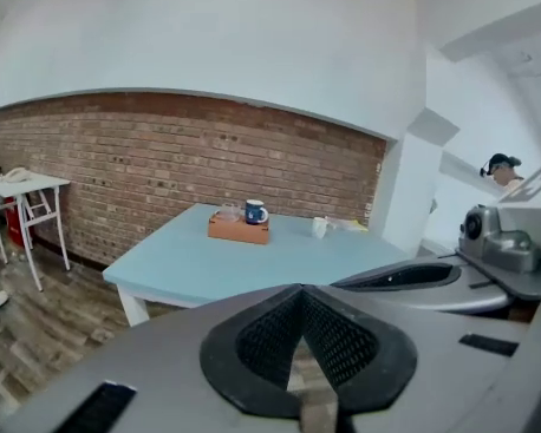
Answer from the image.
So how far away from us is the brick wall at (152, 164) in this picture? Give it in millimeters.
Close to 1070mm.
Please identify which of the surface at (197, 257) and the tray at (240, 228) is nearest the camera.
The surface at (197, 257) sits closer.
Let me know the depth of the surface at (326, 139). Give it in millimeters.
It's 1061mm away.
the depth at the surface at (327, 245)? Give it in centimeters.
80.6cm.
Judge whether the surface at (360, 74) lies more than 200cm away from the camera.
no
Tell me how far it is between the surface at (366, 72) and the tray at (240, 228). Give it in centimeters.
About 118.1cm.
